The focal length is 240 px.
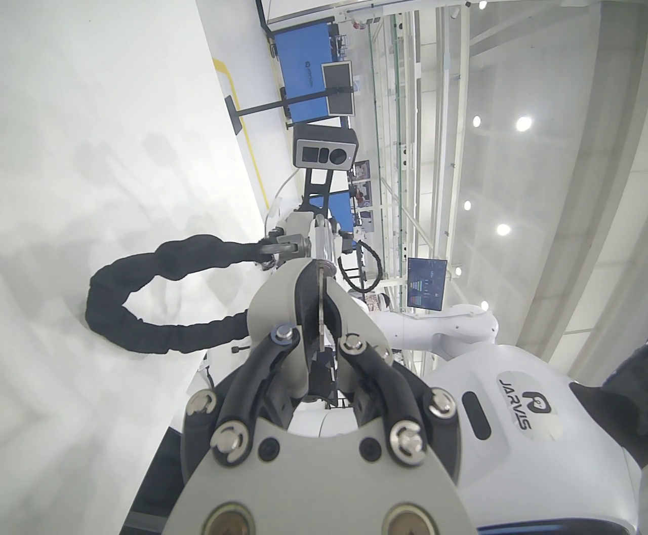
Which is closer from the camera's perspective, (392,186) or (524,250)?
(524,250)

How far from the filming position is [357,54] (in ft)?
12.126

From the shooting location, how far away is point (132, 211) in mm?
277

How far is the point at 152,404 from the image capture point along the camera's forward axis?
26.9cm

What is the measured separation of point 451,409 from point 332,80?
2.474 m

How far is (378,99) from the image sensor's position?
4.153m

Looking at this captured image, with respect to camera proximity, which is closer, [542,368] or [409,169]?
[542,368]

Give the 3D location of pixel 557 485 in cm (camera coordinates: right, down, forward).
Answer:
(27.0, 23.5, 23.2)

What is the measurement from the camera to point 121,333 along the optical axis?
0.743 feet

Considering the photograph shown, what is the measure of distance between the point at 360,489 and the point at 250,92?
345.7 cm

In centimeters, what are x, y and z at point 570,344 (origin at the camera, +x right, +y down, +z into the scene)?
(416.0, 113.3, 366.2)

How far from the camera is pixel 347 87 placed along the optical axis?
6.273ft

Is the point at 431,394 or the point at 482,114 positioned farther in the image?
the point at 482,114

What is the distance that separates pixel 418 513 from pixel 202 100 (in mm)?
608

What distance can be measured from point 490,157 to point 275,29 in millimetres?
3864

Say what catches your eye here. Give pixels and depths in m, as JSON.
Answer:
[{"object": "thin metal key", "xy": [320, 304], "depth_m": 0.123}]

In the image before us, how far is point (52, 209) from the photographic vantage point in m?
0.192

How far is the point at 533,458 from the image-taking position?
0.830 feet
